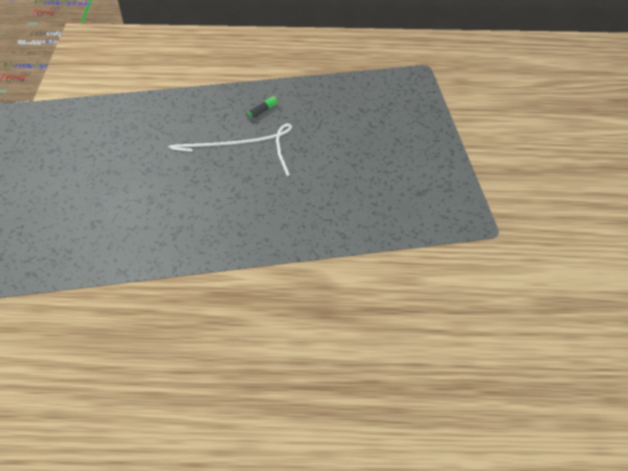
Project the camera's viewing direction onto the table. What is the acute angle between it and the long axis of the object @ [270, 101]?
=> 46°
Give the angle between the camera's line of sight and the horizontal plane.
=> 51°
